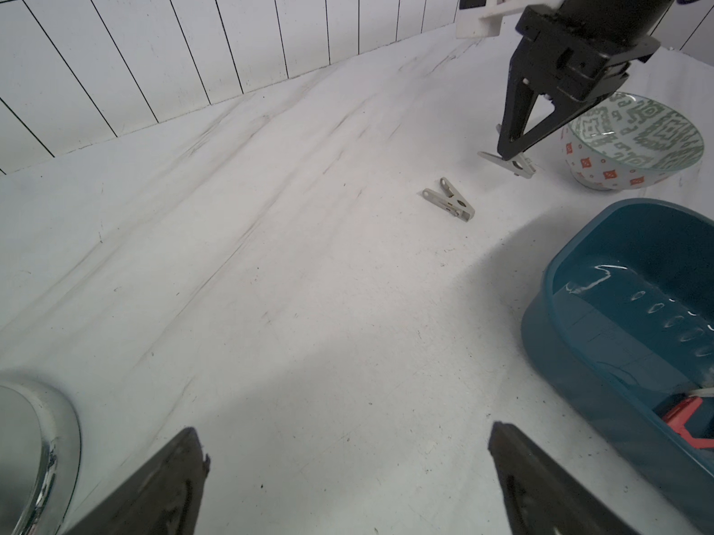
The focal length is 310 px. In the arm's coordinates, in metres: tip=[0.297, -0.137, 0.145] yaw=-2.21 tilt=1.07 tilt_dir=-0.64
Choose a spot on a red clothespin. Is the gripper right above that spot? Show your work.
Red clothespin: pixel (683, 412)
Going straight down, the gripper lands at: (341, 463)
Offset right in the image ≈ 0.237 m
Offset up in the image ≈ 0.027 m
Image right, in the arm's axes = (cos(yaw), sin(yaw)) = (cos(-2.21), sin(-2.21)) = (-0.597, -0.803)
Image up, in the arm's axes = (-sin(yaw), cos(yaw)) = (0.803, -0.597)
Move = offset right × image right + offset up × image up = 0.237 × (-0.597, -0.803) + 0.027 × (0.803, -0.597) = (-0.120, -0.206) m
Target = tip + move = (0.297, -0.137) + (-0.120, -0.206) = (0.177, -0.343) m
Length of the move = √((-0.120)² + (-0.206)²) = 0.238 m
Lined up (within 0.02 m)? 0.238 ≥ 0.02, so no
